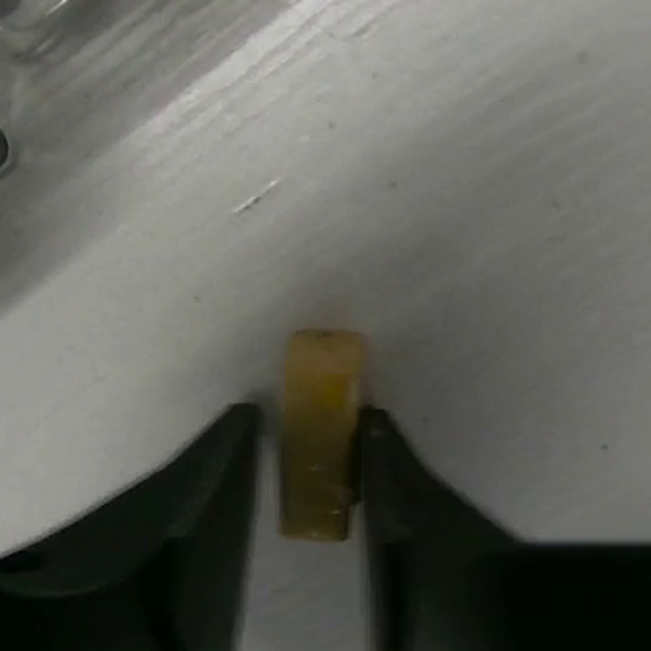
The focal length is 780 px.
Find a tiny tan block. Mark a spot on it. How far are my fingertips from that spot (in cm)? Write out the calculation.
Where the fingertips would meet: at (305, 425), depth ≈ 14.9 cm
Tiny tan block: at (323, 429), depth ≈ 13.9 cm
Forward = object depth − fingertip depth = 13.9 − 14.9 = -1.0 cm
Right of the fingertips ≈ 0.4 cm
Down from the fingertips ≈ 0.0 cm
Straight-line distance = √(forward² + right² + down²) = √((-1.0)² + 0.4² + 0.0²) = 1.1 cm
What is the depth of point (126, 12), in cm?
13.0
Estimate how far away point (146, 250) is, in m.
0.14
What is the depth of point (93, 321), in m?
0.15
